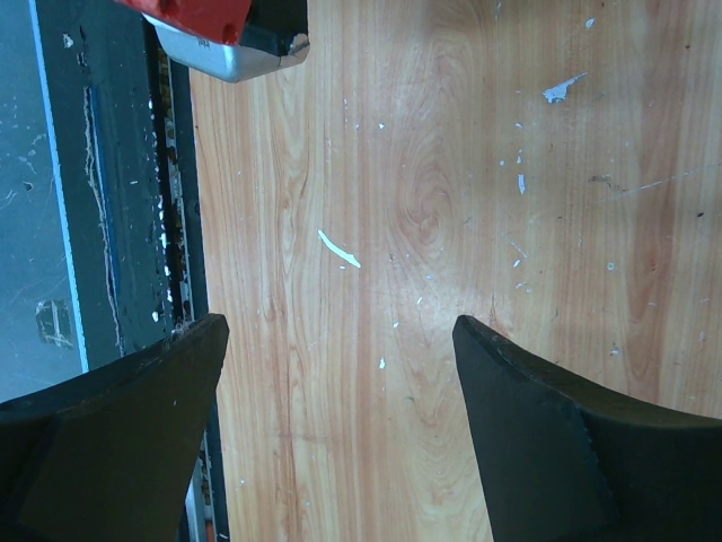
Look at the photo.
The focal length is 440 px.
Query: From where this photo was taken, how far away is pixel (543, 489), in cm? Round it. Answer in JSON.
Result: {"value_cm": 8}
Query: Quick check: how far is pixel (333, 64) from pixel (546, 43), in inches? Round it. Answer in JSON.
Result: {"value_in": 4}
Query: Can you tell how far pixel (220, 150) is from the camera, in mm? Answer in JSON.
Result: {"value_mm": 287}
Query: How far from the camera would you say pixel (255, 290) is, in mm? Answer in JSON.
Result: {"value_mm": 294}
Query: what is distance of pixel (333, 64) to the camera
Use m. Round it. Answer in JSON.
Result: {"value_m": 0.24}
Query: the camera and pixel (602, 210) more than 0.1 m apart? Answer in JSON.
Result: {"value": true}
